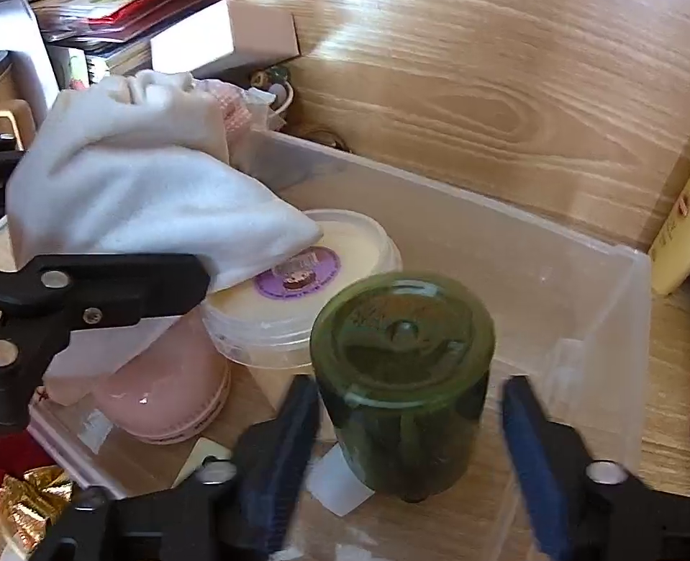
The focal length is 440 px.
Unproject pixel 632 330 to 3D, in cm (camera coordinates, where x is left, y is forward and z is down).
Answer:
(-9.6, 12.6, 1.7)

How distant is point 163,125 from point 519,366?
0.182 m

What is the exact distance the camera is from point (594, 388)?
0.490ft

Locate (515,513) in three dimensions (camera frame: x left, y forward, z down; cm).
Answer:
(-6.6, 15.3, 9.5)

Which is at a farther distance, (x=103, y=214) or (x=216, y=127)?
(x=216, y=127)

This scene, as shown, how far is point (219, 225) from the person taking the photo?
121mm

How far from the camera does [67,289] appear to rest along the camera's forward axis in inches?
3.59

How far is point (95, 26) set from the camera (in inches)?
7.96

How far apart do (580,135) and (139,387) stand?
27.6 centimetres

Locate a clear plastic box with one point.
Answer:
[558,247]

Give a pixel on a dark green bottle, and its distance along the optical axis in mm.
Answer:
(404, 346), 100 mm

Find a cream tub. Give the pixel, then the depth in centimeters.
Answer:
(357, 247), 14.7 centimeters

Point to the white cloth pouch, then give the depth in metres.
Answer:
(141, 189), 0.112 metres

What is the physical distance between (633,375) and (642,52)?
0.198 metres

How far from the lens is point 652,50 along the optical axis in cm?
18.4

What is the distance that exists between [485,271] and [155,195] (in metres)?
0.137

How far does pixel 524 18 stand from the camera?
210 millimetres

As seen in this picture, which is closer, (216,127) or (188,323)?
(216,127)

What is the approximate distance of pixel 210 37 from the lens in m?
0.223

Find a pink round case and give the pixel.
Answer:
[162, 384]

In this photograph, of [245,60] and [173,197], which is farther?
[245,60]

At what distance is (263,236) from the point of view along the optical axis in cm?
12.7
